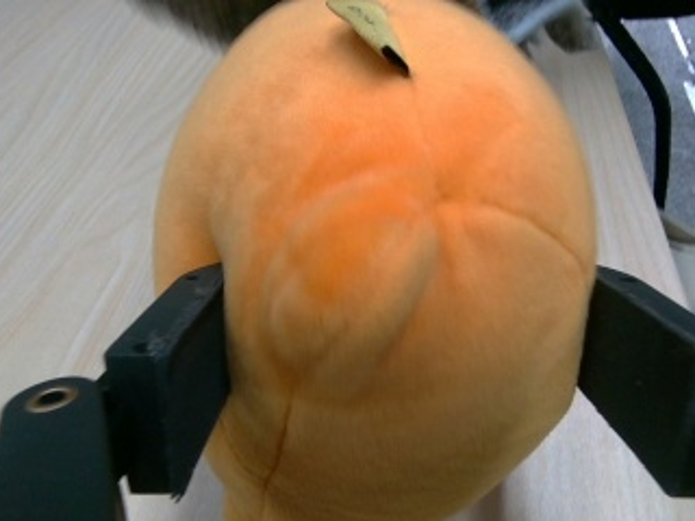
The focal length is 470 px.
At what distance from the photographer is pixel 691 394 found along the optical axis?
0.216ft

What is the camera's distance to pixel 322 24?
84 millimetres

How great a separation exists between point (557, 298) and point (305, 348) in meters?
0.042

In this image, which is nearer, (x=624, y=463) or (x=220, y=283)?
(x=220, y=283)

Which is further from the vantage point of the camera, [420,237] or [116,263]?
[116,263]

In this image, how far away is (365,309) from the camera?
2.72 inches

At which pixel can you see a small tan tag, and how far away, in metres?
(368, 24), 0.079 metres

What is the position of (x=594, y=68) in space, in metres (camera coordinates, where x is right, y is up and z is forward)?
(0.138, 0.108, 0.258)

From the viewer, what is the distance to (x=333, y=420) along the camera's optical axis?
3.00 inches

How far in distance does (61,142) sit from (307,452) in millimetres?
277

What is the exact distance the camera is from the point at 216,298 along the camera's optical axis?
0.081 metres

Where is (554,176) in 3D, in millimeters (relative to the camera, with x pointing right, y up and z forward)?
(34, 14, 76)

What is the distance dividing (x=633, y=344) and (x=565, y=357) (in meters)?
0.011

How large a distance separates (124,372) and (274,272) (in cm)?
2.5

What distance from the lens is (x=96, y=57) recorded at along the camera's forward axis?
0.344 m

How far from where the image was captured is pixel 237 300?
3.12 inches

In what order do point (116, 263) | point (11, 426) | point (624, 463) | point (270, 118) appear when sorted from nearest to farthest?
1. point (11, 426)
2. point (270, 118)
3. point (624, 463)
4. point (116, 263)

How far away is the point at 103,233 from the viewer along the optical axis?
0.226 m
